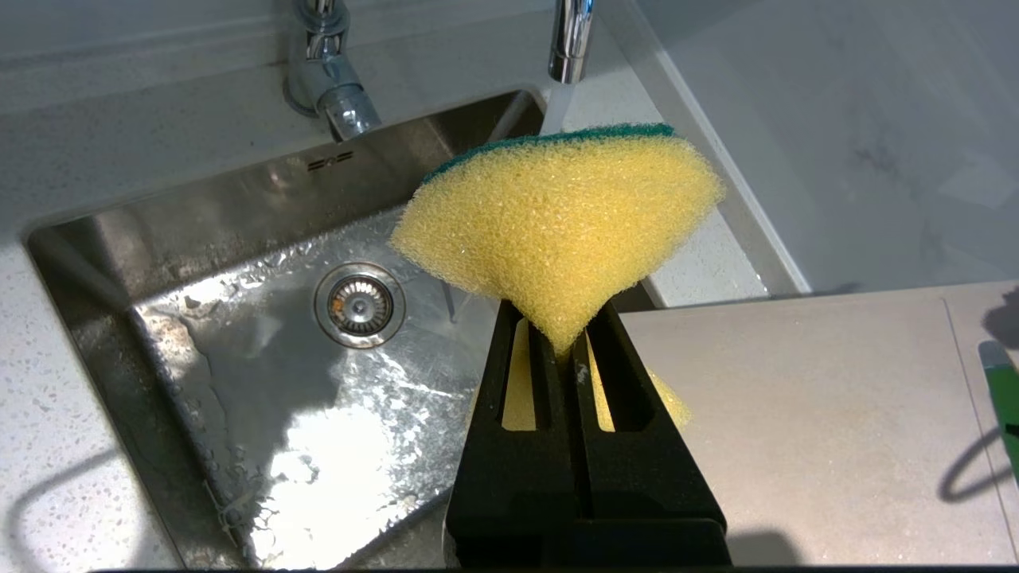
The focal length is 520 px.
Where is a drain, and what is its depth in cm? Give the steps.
Location: (359, 297)
Edges: (315, 305), (404, 305)
Apparent size = 404 - 315 = 89 px
Actual size ~ 10.8 cm
Depth = focal length * actual size / apparent size = 520 * 10.8 / 89 = 63.1 cm
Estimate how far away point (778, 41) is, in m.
0.492
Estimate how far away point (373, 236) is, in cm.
67.8
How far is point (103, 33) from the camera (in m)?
0.366
